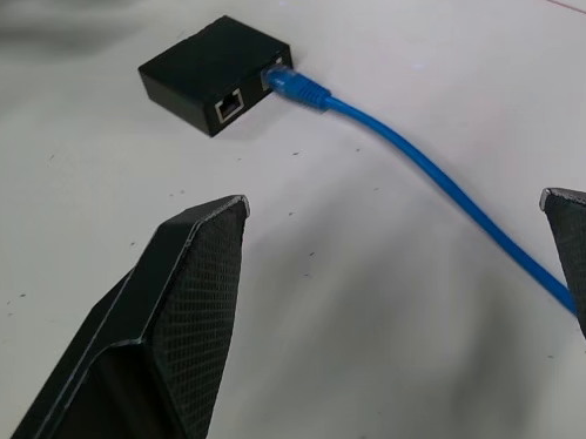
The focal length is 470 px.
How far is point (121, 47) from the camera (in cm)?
24.4
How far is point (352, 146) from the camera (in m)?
0.20
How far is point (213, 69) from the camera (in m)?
0.20
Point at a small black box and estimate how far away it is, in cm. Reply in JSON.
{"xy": [207, 79], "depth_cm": 19.8}
